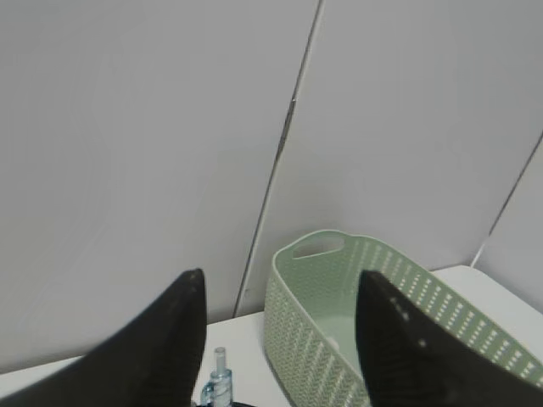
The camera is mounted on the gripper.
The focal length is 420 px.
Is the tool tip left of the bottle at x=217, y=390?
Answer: no
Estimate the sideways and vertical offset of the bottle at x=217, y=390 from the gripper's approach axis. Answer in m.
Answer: 0.028 m left, 0.087 m down
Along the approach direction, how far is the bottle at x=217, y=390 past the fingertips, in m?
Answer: approximately 0.049 m
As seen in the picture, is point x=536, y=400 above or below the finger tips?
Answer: below
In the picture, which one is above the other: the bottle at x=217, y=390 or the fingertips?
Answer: the fingertips
